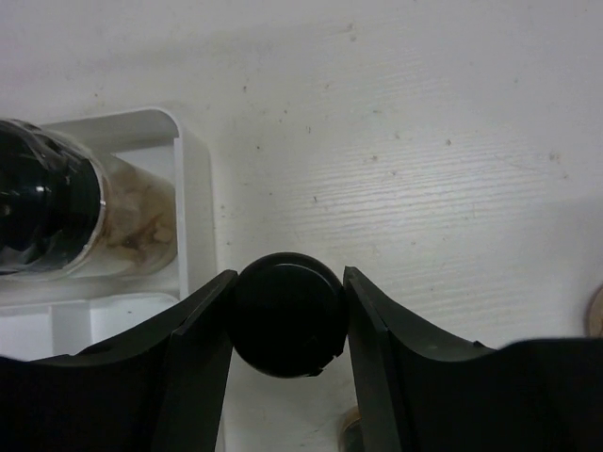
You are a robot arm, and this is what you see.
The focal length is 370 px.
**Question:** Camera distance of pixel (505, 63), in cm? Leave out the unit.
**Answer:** 22.5

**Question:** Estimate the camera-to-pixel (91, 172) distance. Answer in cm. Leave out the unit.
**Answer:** 14.3

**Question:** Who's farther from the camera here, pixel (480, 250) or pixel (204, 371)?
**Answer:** pixel (480, 250)

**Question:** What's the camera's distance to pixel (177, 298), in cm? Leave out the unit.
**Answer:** 22.4

